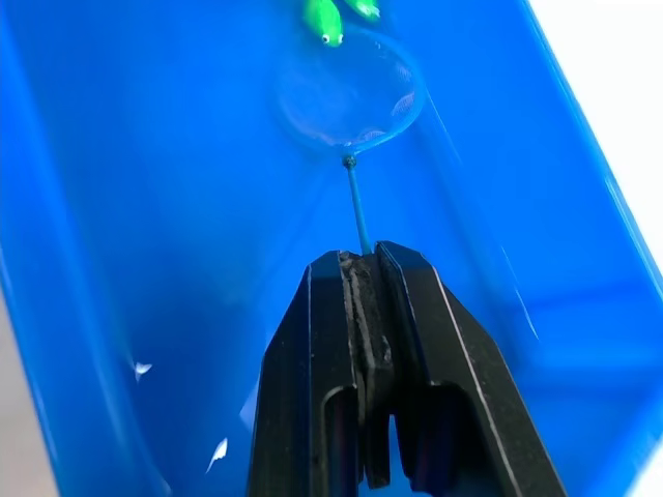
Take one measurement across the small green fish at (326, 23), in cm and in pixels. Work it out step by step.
Real size ≈ 1.5 cm
Endpoints: (306, 23), (341, 23)
Size in the image = 341 - 306 = 35 px
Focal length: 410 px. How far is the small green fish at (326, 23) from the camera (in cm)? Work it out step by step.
Depth = focal length · real size / size in the image = 410 · 1.5 / 35 = 17.6 cm
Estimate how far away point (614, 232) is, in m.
0.143
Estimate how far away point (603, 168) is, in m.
0.143
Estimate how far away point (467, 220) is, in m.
0.186
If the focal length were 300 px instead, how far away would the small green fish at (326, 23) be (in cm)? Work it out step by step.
Depth = focal length · real size / size in the image = 300 · 1.5 / 35 = 12.9 cm
